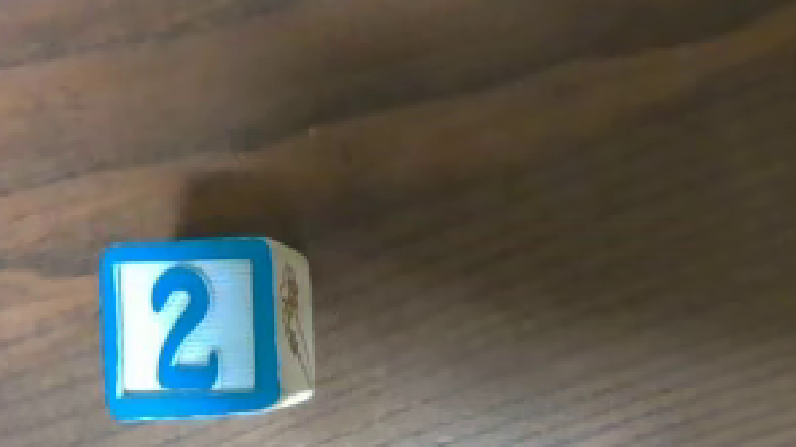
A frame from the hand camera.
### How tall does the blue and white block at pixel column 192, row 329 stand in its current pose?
0.031 m

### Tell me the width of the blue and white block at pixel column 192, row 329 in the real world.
0.036 m

